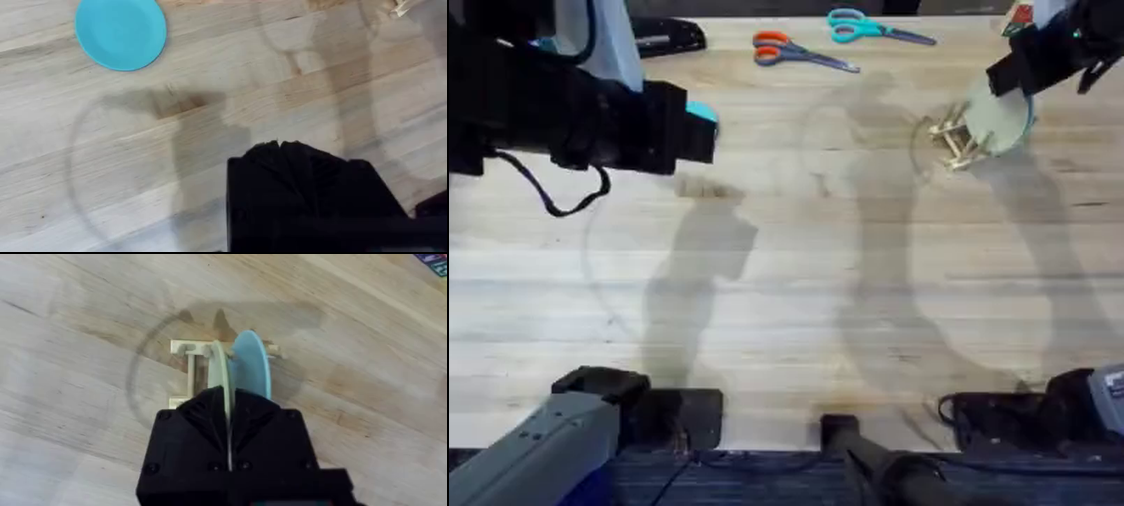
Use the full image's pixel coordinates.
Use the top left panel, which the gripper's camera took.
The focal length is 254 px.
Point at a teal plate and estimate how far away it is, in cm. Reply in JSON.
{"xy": [120, 31], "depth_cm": 34.2}
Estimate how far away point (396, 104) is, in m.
0.454
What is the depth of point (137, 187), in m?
0.356
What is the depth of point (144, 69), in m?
0.354
